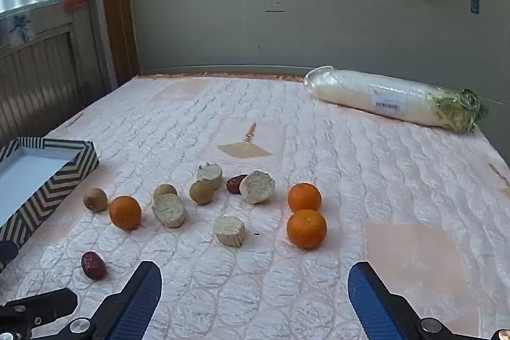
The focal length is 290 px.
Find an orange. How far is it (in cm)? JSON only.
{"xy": [306, 226], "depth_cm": 23.2}
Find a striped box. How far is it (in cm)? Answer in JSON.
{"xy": [24, 222], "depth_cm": 24.8}
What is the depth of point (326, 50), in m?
0.697
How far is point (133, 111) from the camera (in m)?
0.520
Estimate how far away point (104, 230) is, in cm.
26.7
